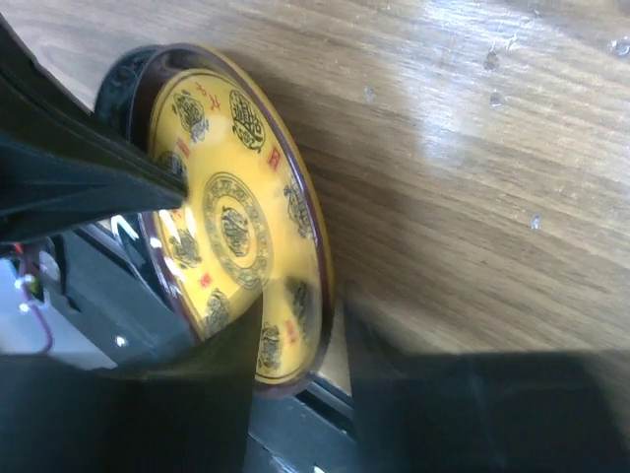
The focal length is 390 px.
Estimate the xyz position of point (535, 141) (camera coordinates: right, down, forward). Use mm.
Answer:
(65, -29, 114)

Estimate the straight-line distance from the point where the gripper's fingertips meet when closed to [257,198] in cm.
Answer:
4.3

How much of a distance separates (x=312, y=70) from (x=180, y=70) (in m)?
0.057

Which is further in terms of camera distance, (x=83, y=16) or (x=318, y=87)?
(x=83, y=16)

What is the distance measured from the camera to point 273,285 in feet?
0.562

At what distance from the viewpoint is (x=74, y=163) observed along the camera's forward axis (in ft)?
0.460

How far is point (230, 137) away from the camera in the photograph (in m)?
0.160

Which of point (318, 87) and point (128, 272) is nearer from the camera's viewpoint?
point (318, 87)

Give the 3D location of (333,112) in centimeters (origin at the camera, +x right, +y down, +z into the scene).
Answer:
(0.6, -4.8, 14.7)

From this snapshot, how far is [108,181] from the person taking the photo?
0.533ft

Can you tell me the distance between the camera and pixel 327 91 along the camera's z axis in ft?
0.476

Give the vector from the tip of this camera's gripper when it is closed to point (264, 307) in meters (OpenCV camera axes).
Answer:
(-0.019, 0.013, 0.031)

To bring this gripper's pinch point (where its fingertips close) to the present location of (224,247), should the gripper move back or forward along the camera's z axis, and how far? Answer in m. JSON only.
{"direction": "forward", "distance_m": 0.043}

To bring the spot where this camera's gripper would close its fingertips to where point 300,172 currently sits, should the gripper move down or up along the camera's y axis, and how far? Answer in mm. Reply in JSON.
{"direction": "up", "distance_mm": 42}

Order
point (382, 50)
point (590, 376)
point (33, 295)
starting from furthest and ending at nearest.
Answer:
1. point (33, 295)
2. point (382, 50)
3. point (590, 376)

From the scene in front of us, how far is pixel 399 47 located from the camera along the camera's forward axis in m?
0.125

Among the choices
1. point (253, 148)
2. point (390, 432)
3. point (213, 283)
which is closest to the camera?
point (390, 432)

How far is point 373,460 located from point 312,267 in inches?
3.05

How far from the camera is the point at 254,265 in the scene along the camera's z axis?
179 mm

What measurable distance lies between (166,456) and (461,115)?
11.9 centimetres

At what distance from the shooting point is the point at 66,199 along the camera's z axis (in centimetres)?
16.0

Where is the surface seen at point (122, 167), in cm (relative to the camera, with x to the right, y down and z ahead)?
(-8.2, -3.0, 16.0)

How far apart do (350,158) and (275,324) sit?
0.081m

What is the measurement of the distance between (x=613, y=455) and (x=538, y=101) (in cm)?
10.6

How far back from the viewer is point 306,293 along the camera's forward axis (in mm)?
152

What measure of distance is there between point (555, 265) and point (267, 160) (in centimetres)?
10.6
